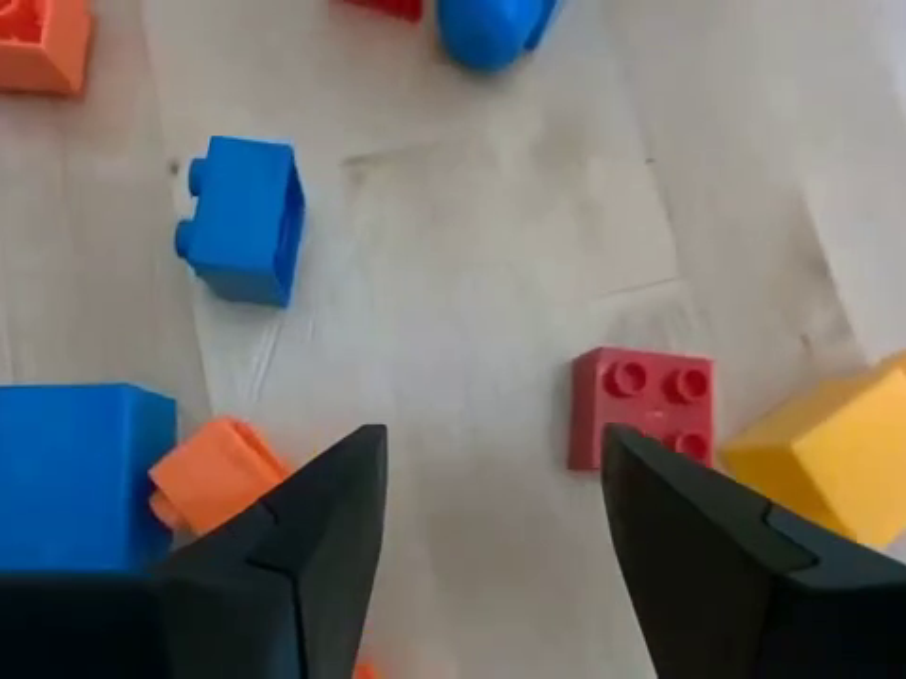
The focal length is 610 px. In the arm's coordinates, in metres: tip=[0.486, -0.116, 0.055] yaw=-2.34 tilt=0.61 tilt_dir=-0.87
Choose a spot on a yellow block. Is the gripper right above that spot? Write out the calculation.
Yellow block: at (852, 455)
Where the gripper would land: (461, 464)
Offset right in the picture ≈ 0.089 m
Offset up in the picture ≈ 0.000 m
Picture right, in the arm's axes = (cos(yaw), sin(yaw)) = (cos(-2.34), sin(-2.34)) = (-0.696, -0.718)
Picture up, in the arm's axes = (-sin(yaw), cos(yaw)) = (0.718, -0.696)
Move = offset right × picture right + offset up × picture up = 0.089 × (-0.696, -0.718) + 0.000 × (0.718, -0.696) = (-0.062, -0.064) m
Goal = tip + move = (0.486, -0.116) + (-0.062, -0.064) = (0.424, -0.180) m
Length of the move = √((-0.062)² + (-0.064)²) = 0.089 m
Lined up (within 0.02 m)? 0.089 ≥ 0.02, so no
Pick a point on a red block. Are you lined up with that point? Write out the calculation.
Red block: at (642, 389)
Where the gripper would land: (461, 464)
Offset right in the picture ≈ 0.043 m
Offset up in the picture ≈ 0.016 m
Picture right, in the arm's axes = (cos(yaw), sin(yaw)) = (cos(-2.34), sin(-2.34)) = (-0.696, -0.718)
Picture up, in the arm's axes = (-sin(yaw), cos(yaw)) = (0.718, -0.696)
Move = offset right × picture right + offset up × picture up = 0.043 × (-0.696, -0.718) + 0.016 × (0.718, -0.696) = (-0.018, -0.042) m
Goal = tip + move = (0.486, -0.116) + (-0.018, -0.042) = (0.468, -0.158) m
Length of the move = √((-0.018)² + (-0.042)²) = 0.046 m
Lined up (within 0.02 m)? 0.046 ≥ 0.02, so no
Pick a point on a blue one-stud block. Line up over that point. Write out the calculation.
Blue one-stud block: at (70, 442)
Where the gripper would land: (461, 464)
Offset right in the picture ≈ -0.085 m
Offset up in the picture ≈ 0.001 m
Picture right, in the arm's axes = (cos(yaw), sin(yaw)) = (cos(-2.34), sin(-2.34)) = (-0.696, -0.718)
Picture up, in the arm's axes = (-sin(yaw), cos(yaw)) = (0.718, -0.696)
Move = offset right × picture right + offset up × picture up = -0.085 × (-0.696, -0.718) + 0.001 × (0.718, -0.696) = (0.060, 0.060) m
Goal = tip + move = (0.486, -0.116) + (0.060, 0.060) = (0.546, -0.056) m
Length of the move = √(0.060² + 0.060²) = 0.085 m
Lined up before moving (within 0.02 m)? 0.085 ≥ 0.02, so no
